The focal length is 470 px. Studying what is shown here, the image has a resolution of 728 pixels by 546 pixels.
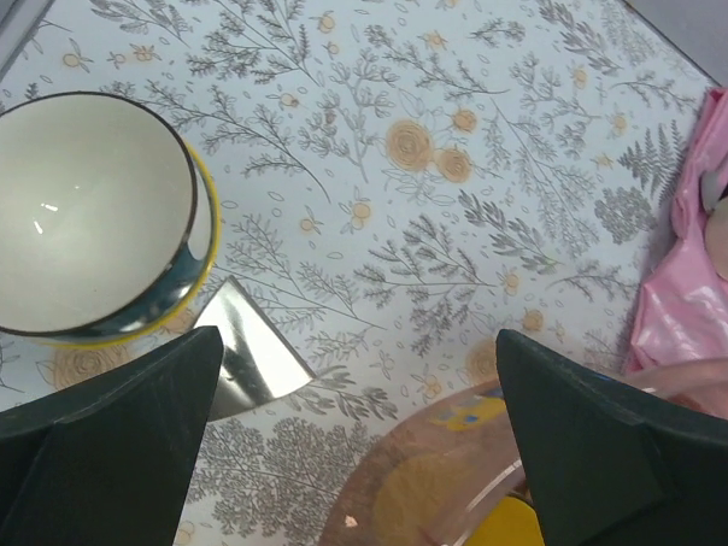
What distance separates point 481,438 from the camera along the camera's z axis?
231mm

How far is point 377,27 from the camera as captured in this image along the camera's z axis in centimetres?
36.3

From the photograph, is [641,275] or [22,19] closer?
[22,19]

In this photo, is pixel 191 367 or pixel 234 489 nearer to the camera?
pixel 191 367

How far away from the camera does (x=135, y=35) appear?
305 millimetres

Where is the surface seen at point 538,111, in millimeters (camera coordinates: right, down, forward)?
(150, -139, 407)

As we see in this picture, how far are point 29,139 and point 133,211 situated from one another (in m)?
0.060

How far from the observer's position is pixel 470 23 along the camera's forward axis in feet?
1.282

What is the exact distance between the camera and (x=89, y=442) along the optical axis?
7.8cm

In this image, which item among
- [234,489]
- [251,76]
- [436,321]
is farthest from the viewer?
[436,321]

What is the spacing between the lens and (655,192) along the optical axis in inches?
17.58

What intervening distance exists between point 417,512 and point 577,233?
11.85 inches

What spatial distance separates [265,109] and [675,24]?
1.393 ft

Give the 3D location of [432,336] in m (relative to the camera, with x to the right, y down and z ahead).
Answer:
(0.052, 0.049, 0.359)

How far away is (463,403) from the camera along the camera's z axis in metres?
0.310

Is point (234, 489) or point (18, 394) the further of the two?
point (234, 489)

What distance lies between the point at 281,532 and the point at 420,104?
1.069 ft

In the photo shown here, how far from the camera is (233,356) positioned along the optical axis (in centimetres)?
30.7

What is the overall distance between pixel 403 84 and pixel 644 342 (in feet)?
0.980

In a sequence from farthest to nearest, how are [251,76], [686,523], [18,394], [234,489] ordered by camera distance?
1. [251,76]
2. [234,489]
3. [18,394]
4. [686,523]

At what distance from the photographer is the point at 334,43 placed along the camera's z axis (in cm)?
35.0

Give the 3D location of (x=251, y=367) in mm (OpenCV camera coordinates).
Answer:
(-74, 62, 310)

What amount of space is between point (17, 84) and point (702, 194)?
1.820 ft
